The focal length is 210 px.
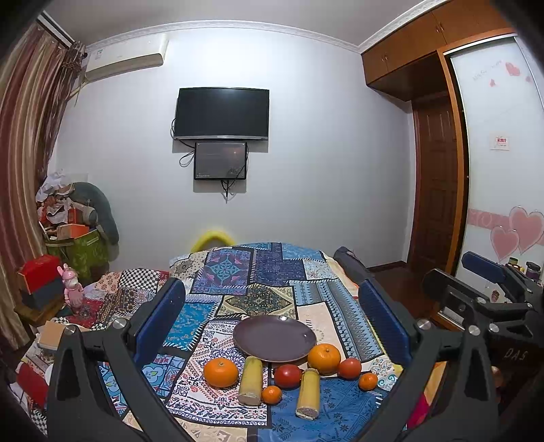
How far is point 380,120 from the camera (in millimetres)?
1811

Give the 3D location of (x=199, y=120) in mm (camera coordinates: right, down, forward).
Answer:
(-548, -733, 1373)

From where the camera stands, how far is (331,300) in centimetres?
60.1

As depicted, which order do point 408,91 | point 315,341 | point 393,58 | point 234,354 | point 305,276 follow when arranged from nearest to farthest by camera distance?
point 234,354, point 315,341, point 305,276, point 393,58, point 408,91

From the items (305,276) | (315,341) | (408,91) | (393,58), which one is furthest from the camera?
(408,91)

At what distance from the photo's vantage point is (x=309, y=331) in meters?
0.465

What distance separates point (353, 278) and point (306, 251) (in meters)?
0.951

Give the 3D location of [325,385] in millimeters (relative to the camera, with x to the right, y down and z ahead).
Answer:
(98, 309, 289)

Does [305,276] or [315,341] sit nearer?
[315,341]

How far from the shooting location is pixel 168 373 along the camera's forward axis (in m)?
0.278

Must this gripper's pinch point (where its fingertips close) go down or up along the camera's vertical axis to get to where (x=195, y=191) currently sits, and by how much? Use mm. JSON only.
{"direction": "up", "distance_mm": 247}

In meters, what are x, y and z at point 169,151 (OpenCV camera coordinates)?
(-0.804, -0.525, 1.423)

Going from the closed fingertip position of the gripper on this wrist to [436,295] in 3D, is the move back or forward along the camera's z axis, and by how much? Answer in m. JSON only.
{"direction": "back", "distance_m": 0.031}

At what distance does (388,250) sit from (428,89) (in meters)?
1.861

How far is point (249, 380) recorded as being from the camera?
27.2cm

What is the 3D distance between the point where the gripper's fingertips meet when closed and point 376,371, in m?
0.386

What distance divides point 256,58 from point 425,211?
227.2 cm

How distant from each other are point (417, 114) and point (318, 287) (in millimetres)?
2328

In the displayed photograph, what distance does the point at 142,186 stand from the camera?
4.621 feet

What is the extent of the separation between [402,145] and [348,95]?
84.5cm

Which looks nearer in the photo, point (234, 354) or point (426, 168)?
point (234, 354)

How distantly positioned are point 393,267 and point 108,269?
9.815 feet

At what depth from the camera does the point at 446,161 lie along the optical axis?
1.508 meters

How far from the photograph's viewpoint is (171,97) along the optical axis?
133.9 centimetres

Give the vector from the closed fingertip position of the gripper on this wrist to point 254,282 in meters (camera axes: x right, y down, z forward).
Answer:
(-0.067, 0.188, 0.589)

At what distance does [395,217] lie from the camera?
2.048 meters

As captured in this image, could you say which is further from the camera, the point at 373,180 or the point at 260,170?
the point at 373,180
